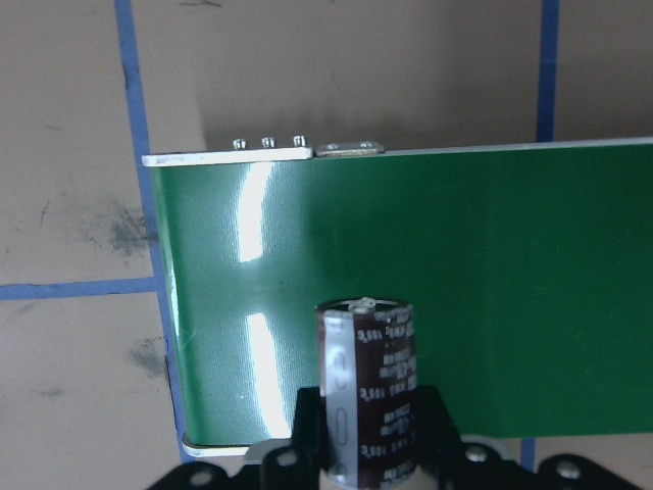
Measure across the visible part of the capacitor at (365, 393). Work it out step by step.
Physical span ≈ 2.7 cm
Edge pixels: (322, 396), (414, 390)
Apparent span = √((414 - 322)² + (396 - 390)²) = 92 px
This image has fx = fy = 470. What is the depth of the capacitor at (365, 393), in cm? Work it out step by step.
Depth = focal length × physical span / apparent span = 470 × 2.7 / 92 = 13.8 cm
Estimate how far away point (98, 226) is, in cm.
30.3
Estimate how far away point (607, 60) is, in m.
0.271
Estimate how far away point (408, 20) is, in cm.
26.9
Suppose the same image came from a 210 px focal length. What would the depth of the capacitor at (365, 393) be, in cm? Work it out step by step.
Depth = focal length × physical span / apparent span = 210 × 2.7 / 92 = 6.2 cm
